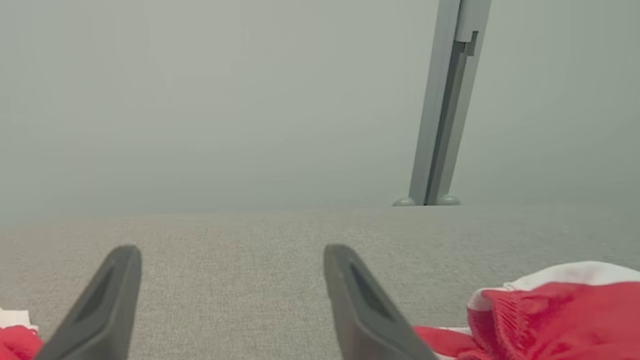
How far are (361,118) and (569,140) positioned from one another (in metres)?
0.34

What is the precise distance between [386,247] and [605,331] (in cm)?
18.5

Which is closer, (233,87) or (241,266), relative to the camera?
(241,266)

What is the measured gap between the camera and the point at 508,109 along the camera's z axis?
778 millimetres

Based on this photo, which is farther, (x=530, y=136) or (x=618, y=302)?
(x=530, y=136)

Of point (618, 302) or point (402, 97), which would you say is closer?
point (618, 302)

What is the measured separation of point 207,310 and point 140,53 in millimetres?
474

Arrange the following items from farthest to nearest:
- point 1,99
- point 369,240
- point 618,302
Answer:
1. point 1,99
2. point 369,240
3. point 618,302

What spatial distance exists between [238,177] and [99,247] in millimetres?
371

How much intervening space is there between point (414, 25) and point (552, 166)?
13.35 inches

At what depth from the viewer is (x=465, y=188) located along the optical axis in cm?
82.9

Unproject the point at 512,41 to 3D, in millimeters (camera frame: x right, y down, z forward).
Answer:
(272, -197, 736)

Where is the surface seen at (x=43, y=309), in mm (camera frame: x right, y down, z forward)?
(-200, 93, 299)

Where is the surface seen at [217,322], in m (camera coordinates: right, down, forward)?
(-0.069, 0.096, 0.298)

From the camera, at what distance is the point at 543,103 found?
0.78 meters

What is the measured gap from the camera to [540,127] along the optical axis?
0.80 metres

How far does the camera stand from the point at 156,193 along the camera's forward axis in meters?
0.73

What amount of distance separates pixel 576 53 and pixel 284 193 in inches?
18.76

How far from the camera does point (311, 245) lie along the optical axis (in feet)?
1.33

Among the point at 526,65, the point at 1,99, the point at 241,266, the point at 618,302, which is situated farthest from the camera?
the point at 526,65

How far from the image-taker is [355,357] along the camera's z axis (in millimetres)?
84

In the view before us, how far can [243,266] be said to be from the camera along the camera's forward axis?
1.198 ft

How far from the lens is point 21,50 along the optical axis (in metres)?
0.61
